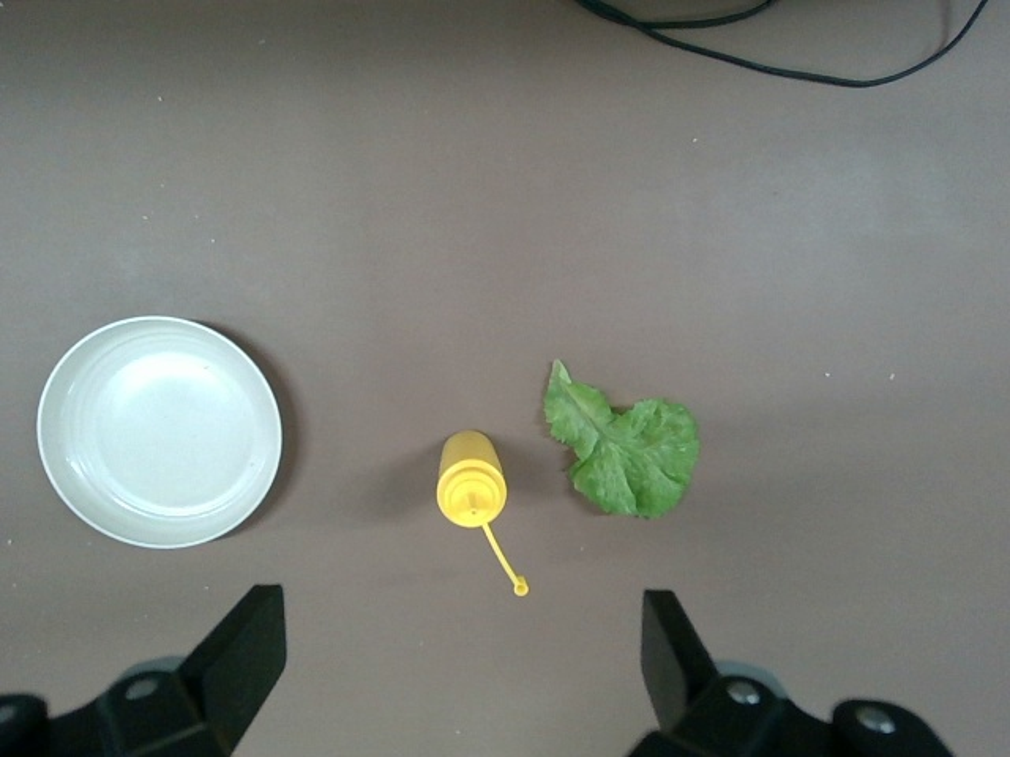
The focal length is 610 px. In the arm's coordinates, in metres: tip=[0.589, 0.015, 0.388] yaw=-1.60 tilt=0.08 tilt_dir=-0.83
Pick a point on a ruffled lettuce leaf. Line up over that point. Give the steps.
Ruffled lettuce leaf: at (627, 448)
Spot straight below the gripper: (467, 422)
Offset right in the image: about 0.143 m
Offset up in the image: about -0.026 m
Image right, in the arm's axes = (cos(yaw), sin(yaw)) = (cos(-1.60), sin(-1.60)) = (-0.029, -1.000)
Image up, in the arm's axes = (-sin(yaw), cos(yaw)) = (1.000, -0.029)
Move = offset right * image right + offset up * image up = 0.143 * (-0.029, -1.000) + (-0.026) * (1.000, -0.029) = (-0.030, -0.142) m
New position = tip + move = (0.589, 0.015) + (-0.030, -0.142) = (0.559, -0.127) m
Length of the move = sqrt((-0.030)^2 + (-0.142)^2) = 0.145 m
Lined up to begin with (within 0.02 m)? 0.145 >= 0.02, so no
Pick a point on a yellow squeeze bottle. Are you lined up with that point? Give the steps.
Yellow squeeze bottle: at (472, 480)
Spot straight below the gripper: (467, 422)
Offset right in the image: about 0.003 m
Offset up in the image: about -0.020 m
Image right, in the arm's axes = (cos(yaw), sin(yaw)) = (cos(-1.60), sin(-1.60)) = (-0.029, -1.000)
Image up, in the arm's axes = (-sin(yaw), cos(yaw)) = (1.000, -0.029)
Move = offset right * image right + offset up * image up = 0.003 * (-0.029, -1.000) + (-0.020) * (1.000, -0.029) = (-0.020, -0.002) m
New position = tip + move = (0.589, 0.015) + (-0.020, -0.002) = (0.569, 0.013) m
Length of the move = sqrt((-0.020)^2 + (-0.002)^2) = 0.02010 m
Lined up (within 0.02 m)? 0.02010 >= 0.02, so no
